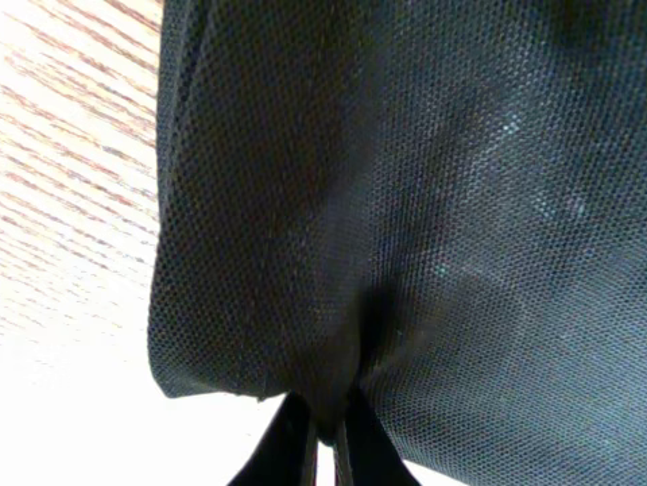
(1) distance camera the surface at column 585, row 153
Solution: About 7.6 cm
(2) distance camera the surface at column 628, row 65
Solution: About 7.0 cm
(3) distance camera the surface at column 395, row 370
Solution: About 9.6 cm
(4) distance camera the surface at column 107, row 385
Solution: About 10.3 cm
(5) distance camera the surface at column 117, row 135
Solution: About 7.9 cm
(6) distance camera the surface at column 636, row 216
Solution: About 7.8 cm
